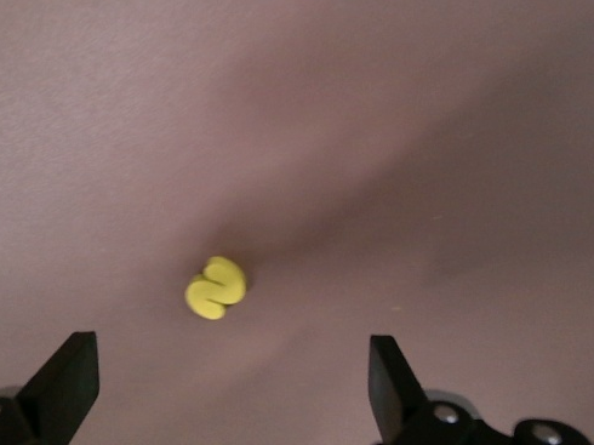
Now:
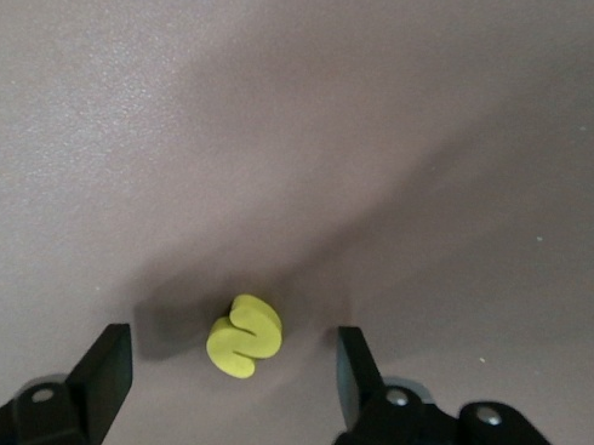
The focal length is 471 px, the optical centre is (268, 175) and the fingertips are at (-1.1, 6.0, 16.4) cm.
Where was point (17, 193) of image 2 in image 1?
[39, 176]
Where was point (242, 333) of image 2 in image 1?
[213, 285]
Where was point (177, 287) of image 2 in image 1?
[163, 251]
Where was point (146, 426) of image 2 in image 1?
[136, 360]
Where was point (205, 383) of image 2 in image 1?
[183, 324]
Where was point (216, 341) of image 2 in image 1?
[192, 291]
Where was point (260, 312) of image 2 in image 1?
[228, 268]
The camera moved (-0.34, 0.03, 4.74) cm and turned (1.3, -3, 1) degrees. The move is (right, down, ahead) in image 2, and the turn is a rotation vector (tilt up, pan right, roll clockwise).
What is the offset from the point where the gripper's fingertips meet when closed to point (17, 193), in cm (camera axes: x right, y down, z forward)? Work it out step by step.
Match in image 1: (39, 176)
Lens distortion: small
With the camera's turn undone = (39, 176) rotated by (-1.3, 3, -1) degrees = (69, 190)
Shift in x = 69 - 17 = 52 px
Pixels from centre = 69 - 268 = -199 px
Depth = (focal length * move right - pixels from centre * move ahead) / shift = (471 * (-0.34) - (-199) * 4.74) / 52 = (-160.14 - (-943.26)) / 52 = 783.12 / 52 = 15.1 cm
Right of the camera = (x - centre x) * depth / focal length = (17 - 268) * 15.1 / 471 = -8.0 cm
Down from the camera = (y - centre y) * depth / focal length = (193 - 175) * 15.1 / 471 = 0.6 cm
Offset = (right, down, depth) - fingertips = (-8.0, 0.6, 15.1) - (-1.1, 6.0, 16.4) = (-6.9, -5.4, -1.3) cm
Would closing now pinch that exact spot? no
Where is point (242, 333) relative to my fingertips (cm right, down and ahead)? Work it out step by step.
Match in image 1: (213, 285)
Lens distortion: small
With the camera's turn undone = (213, 285) rotated by (-1.3, 3, -1) degrees = (240, 297)
Shift in y = 297 - 333 = -36 px
Pixels from centre = 297 - 175 = 122 px
Depth = (focal length * move down - pixels from centre * move ahead) / shift = (471 * 0.03 - 122 * 4.74) / (-36) = (14.13 - 578.28) / (-36) = -564.15 / (-36) = 15.7 cm
Right of the camera = (x - centre x) * depth / focal length = (242 - 268) * 15.7 / 471 = -0.9 cm
Down from the camera = (y - centre y) * depth / focal length = (333 - 175) * 15.7 / 471 = 5.3 cm
Offset = (right, down, depth) - fingertips = (-0.9, 5.3, 15.7) - (-1.1, 6.0, 16.4) = (0.2, -0.7, -0.7) cm
Would closing now pinch that exact spot? yes
